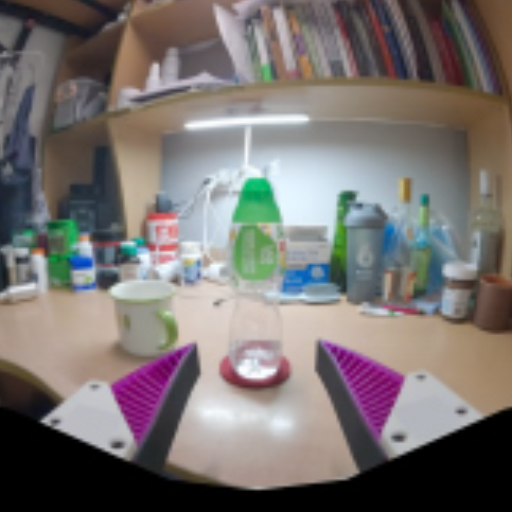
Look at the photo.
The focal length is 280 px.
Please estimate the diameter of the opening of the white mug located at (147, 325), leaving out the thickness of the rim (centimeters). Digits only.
8.9
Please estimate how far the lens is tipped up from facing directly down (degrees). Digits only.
79
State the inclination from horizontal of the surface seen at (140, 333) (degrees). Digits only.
85
